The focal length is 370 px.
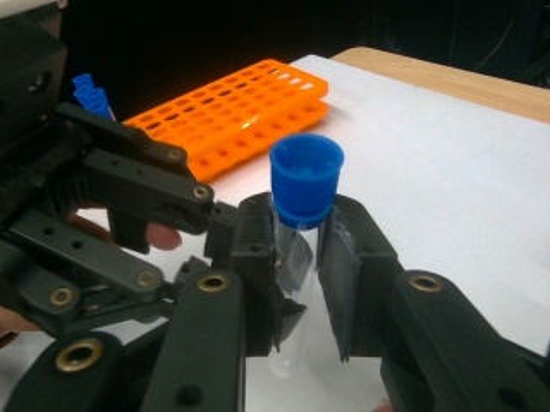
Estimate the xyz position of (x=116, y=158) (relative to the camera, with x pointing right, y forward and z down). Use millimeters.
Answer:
(-62, 142, -18)

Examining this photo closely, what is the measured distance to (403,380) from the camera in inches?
2.75

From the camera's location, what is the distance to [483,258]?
260mm

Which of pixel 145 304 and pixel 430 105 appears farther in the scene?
pixel 430 105

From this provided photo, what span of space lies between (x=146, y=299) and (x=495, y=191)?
29.1 centimetres

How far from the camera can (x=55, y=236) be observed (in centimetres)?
11.1

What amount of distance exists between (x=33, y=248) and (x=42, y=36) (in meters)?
0.069

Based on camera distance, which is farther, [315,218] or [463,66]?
[463,66]

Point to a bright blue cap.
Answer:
(306, 177)

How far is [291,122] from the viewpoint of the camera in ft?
1.322

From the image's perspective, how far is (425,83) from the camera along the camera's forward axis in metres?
0.492

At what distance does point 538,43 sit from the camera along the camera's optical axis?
4.617 feet

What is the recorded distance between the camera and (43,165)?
12.5cm

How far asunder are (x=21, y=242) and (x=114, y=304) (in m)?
0.035

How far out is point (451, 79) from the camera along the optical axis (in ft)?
1.593

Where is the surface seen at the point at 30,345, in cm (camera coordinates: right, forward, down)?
(-18.5, 27.2, 10.6)

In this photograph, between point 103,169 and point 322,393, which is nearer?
point 103,169

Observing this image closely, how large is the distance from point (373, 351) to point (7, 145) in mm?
131
